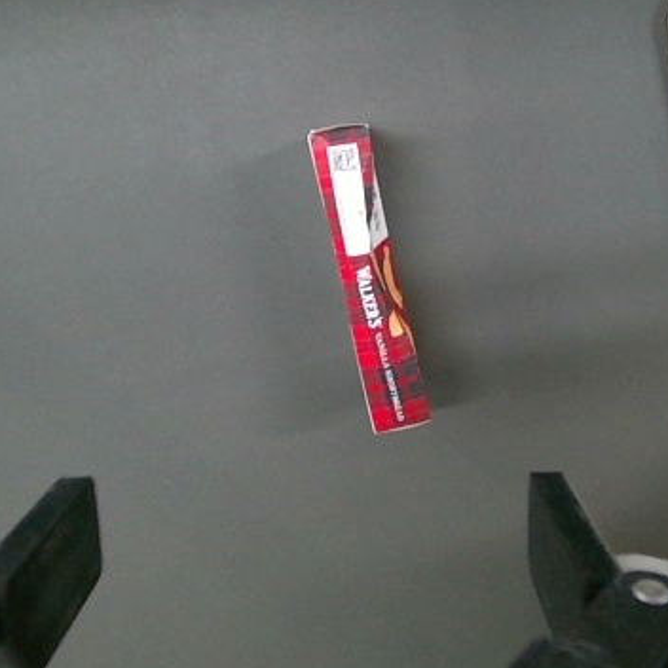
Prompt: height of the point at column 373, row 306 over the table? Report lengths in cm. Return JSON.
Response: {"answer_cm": 10.1}

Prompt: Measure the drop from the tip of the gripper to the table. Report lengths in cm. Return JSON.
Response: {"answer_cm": 43.0}

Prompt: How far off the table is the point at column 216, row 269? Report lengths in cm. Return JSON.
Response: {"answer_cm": 0.0}

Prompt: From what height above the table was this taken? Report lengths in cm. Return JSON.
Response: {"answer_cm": 58.5}

